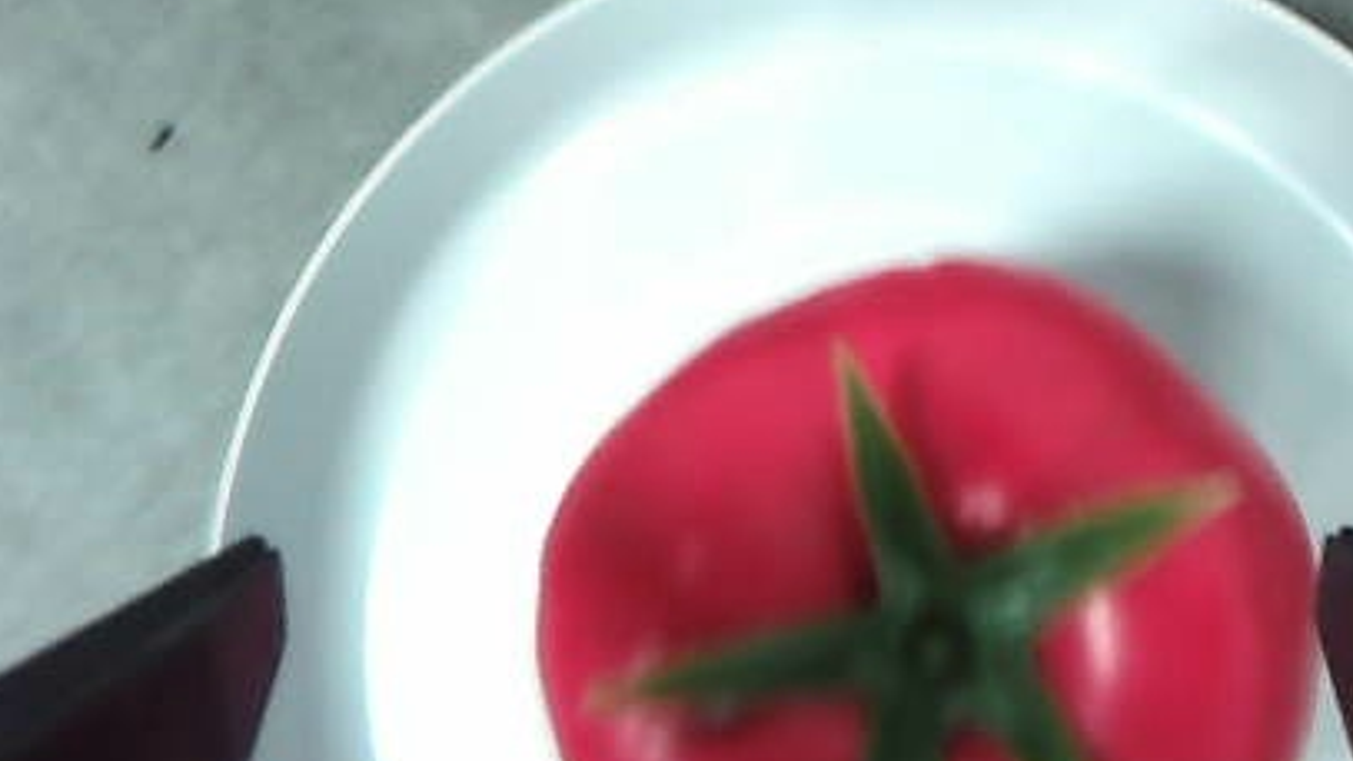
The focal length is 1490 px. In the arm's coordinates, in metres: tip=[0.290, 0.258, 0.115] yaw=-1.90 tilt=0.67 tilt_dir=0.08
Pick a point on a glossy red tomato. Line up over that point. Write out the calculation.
Glossy red tomato: pixel (922, 626)
Spot straight below the gripper: (867, 581)
Error right in the image ≈ 0.006 m
Error up in the image ≈ -0.004 m
Image right, in the arm's axes = (cos(yaw), sin(yaw)) = (cos(-1.90), sin(-1.90)) = (-0.323, -0.946)
Image up, in the arm's axes = (-sin(yaw), cos(yaw)) = (0.946, -0.323)
Move = error right × image right + error up × image up = 0.006 × (-0.323, -0.946) + (-0.004) × (0.946, -0.323) = (-0.006, -0.004) m
New position = tip + move = (0.290, 0.258) + (-0.006, -0.004) = (0.284, 0.254) m
Length of the move = √((-0.006)² + (-0.004)²) = 0.007 m
Already lined up (within 0.02 m)? 0.007 < 0.02, so yes
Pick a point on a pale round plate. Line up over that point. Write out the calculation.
Pale round plate: pixel (709, 157)
Spot straight below the gripper: (867, 581)
Error right in the image ≈ -0.037 m
Error up in the image ≈ 0.059 m
Image right, in the arm's axes = (cos(yaw), sin(yaw)) = (cos(-1.90), sin(-1.90)) = (-0.323, -0.946)
Image up, in the arm's axes = (-sin(yaw), cos(yaw)) = (0.946, -0.323)
Move = error right × image right + error up × image up = -0.037 × (-0.323, -0.946) + 0.059 × (0.946, -0.323) = (0.068, 0.016) m
New position = tip + move = (0.290, 0.258) + (0.068, 0.016) = (0.358, 0.274) m
Length of the move = √(0.068² + 0.016²) = 0.070 m
Already lined up (within 0.02 m)? 0.070 ≥ 0.02, so no
